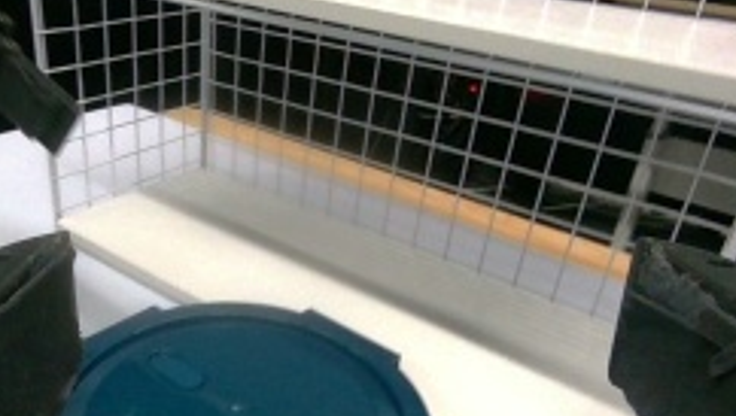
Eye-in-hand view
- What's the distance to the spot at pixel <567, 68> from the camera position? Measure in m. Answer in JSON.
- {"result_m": 0.249}
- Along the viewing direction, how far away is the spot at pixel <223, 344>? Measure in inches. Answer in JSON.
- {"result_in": 10.5}
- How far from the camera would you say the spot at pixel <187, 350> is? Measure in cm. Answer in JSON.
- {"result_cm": 26.0}
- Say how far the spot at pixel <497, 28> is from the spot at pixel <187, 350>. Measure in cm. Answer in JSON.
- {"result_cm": 17.6}
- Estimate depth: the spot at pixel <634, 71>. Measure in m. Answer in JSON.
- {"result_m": 0.239}
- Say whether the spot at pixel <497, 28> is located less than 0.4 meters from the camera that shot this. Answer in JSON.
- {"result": true}
